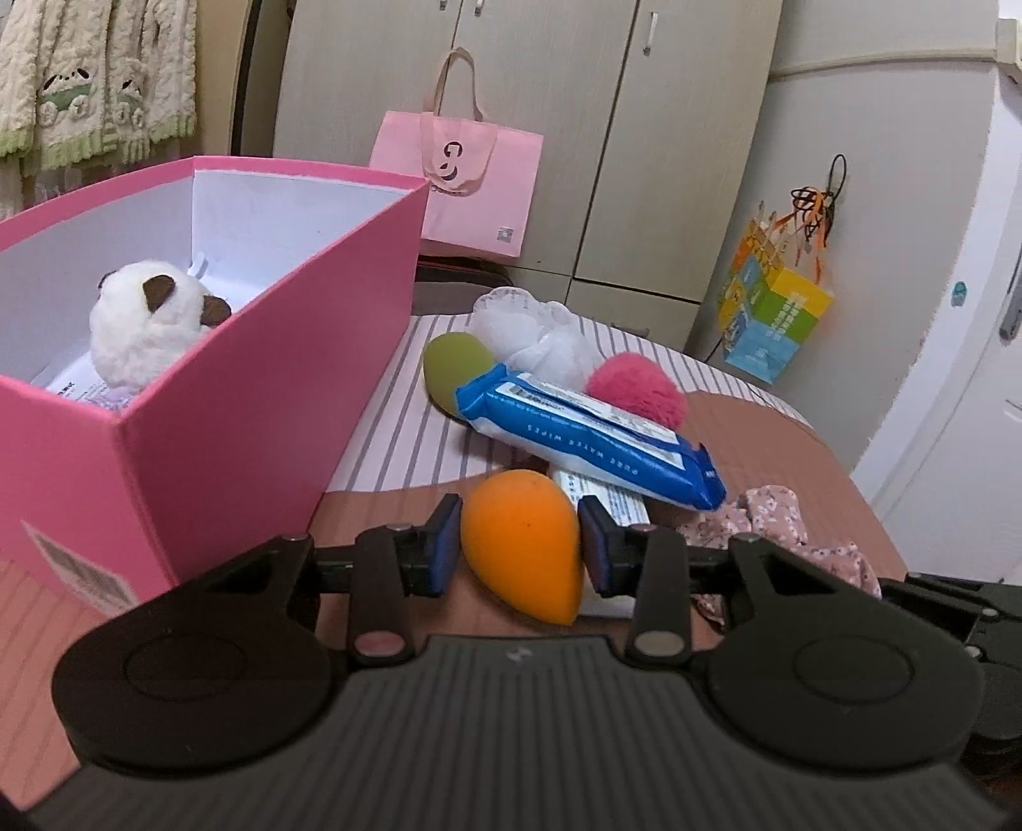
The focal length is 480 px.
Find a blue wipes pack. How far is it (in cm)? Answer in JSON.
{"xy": [580, 434], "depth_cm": 20.3}
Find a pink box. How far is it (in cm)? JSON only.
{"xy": [115, 506], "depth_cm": 6.4}
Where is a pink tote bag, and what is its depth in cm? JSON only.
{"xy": [480, 169], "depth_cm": 80.8}
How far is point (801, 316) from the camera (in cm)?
65.3
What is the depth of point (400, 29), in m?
0.723
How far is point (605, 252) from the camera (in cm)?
103.2
